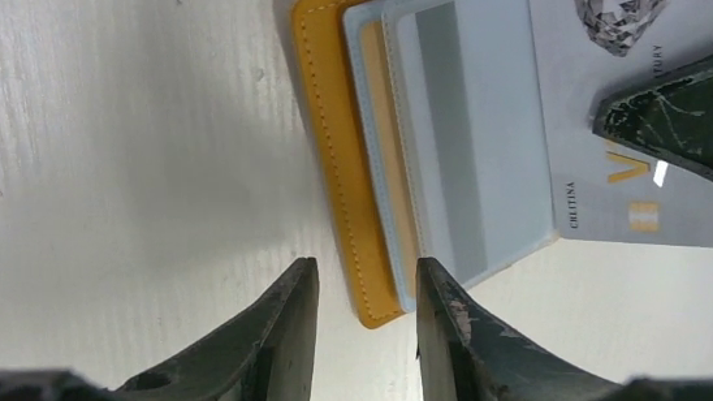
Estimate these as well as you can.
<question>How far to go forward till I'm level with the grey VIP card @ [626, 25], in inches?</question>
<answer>2.0 inches forward.</answer>
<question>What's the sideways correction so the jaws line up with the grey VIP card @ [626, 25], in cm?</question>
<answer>Close to 7.0 centimeters right.</answer>
